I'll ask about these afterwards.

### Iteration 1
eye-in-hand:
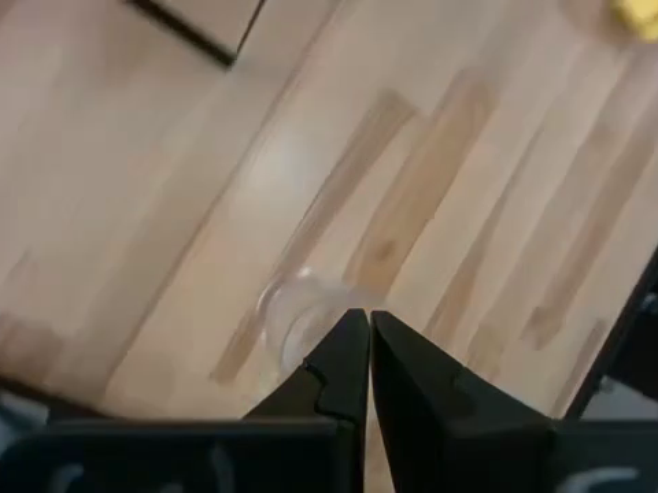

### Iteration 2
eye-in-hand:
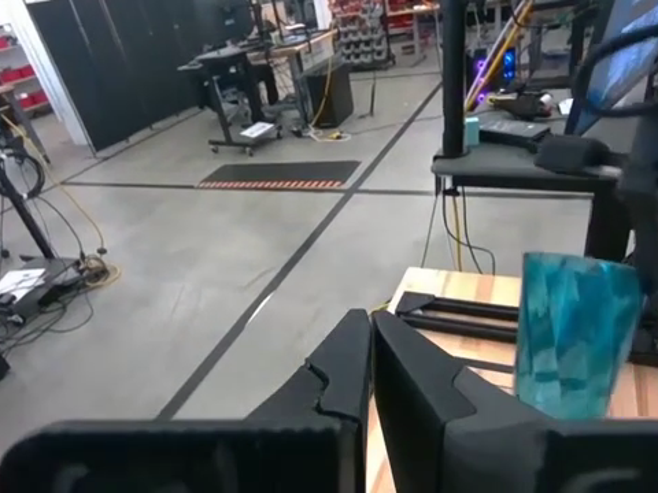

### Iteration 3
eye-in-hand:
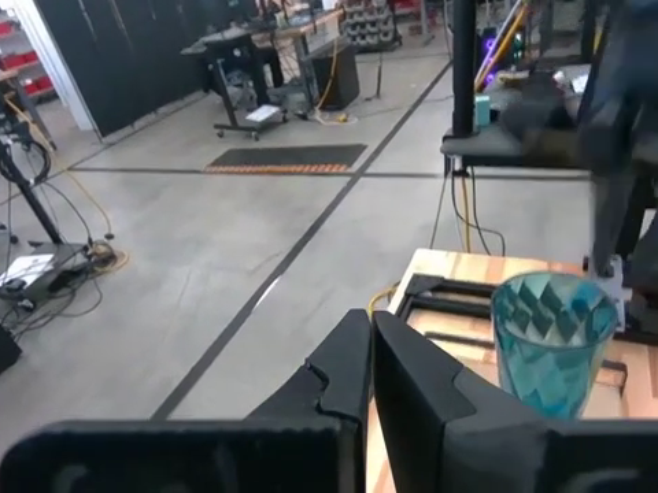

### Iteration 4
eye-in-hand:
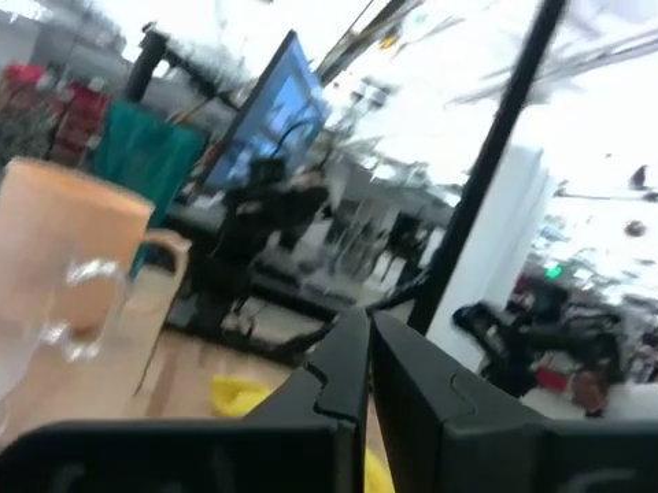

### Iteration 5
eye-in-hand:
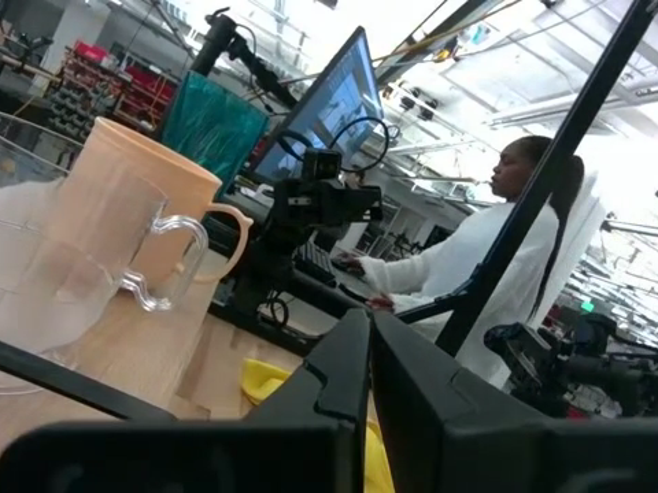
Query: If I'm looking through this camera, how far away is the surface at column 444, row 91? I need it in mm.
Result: Approximately 5024 mm.
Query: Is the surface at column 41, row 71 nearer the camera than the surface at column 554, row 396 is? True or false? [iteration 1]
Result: True.
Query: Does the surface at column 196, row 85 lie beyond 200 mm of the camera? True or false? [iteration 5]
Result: True.
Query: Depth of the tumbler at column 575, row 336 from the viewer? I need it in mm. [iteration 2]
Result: Roughly 350 mm.
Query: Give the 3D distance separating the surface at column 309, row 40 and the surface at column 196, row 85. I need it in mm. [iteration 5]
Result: It comes to 4677 mm.
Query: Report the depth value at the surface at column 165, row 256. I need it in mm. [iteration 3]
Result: It's roughly 2967 mm from the lens.
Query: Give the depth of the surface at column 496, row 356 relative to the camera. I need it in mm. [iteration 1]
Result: Somewhere near 395 mm.
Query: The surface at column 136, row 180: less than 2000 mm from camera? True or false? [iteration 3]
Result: False.
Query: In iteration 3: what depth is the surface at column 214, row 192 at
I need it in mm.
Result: I'd say 3705 mm.
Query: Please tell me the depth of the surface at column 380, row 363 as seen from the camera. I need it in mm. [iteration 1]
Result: That's 89 mm.
